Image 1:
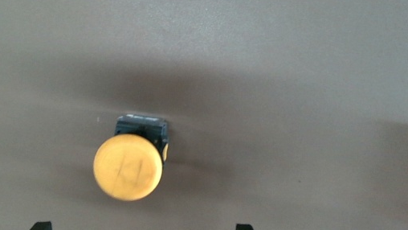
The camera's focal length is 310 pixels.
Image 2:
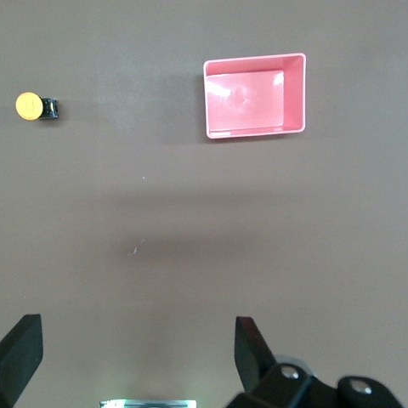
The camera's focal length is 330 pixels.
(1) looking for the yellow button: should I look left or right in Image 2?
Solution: left
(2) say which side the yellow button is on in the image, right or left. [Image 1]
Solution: left
